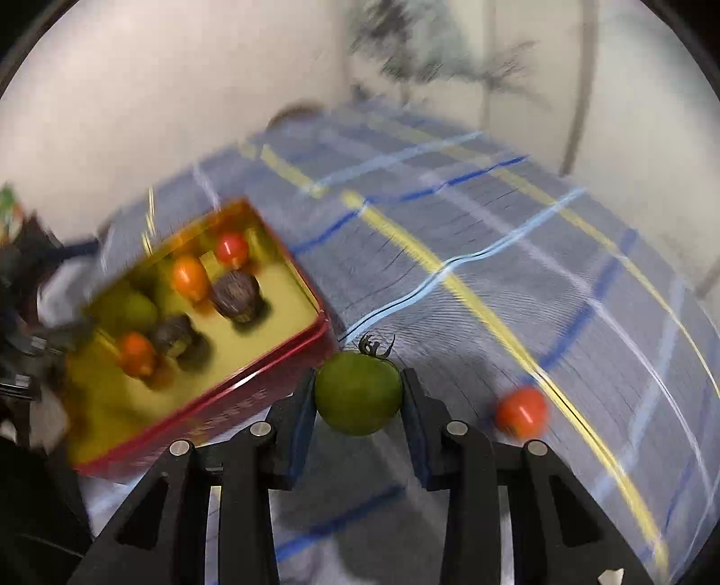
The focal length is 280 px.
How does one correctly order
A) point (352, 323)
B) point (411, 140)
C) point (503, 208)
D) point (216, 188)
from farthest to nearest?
point (411, 140), point (216, 188), point (503, 208), point (352, 323)

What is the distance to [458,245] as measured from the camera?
23.2 centimetres

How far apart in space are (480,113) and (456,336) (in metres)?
1.089

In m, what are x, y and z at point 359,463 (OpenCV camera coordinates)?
(0.000, 0.090, 0.139)

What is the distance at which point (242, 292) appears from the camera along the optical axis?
0.194 m

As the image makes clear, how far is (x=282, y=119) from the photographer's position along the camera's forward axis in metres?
1.376

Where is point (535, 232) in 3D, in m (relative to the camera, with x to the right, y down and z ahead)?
(0.183, -0.075, 0.237)

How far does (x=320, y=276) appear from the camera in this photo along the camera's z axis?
225 mm

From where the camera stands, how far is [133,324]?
0.186m

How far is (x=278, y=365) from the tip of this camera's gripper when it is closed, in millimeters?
45

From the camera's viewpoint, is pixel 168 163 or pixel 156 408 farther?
pixel 168 163

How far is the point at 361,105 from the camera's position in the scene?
1.834ft

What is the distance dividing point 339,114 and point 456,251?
50.3 cm

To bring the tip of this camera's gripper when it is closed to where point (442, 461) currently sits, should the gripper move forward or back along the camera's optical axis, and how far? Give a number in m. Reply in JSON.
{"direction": "back", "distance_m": 0.064}

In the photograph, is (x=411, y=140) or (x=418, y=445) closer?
(x=418, y=445)

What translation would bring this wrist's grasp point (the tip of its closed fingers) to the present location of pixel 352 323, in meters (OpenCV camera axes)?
(-0.006, -0.024, 0.065)

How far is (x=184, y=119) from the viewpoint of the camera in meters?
1.063

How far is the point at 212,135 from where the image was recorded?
124.0cm

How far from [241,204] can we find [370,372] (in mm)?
198

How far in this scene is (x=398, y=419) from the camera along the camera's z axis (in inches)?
5.98

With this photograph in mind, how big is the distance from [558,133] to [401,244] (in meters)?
0.705

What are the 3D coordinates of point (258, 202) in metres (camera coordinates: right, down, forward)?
(-0.128, -0.131, 0.316)

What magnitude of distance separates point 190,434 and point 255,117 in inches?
69.44

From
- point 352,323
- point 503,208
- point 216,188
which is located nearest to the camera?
point 352,323

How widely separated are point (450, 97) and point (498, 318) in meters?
1.179

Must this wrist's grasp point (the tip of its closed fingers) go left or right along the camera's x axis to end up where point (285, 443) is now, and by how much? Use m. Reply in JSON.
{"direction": "left", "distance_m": 0.022}

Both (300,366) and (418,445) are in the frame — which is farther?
(300,366)
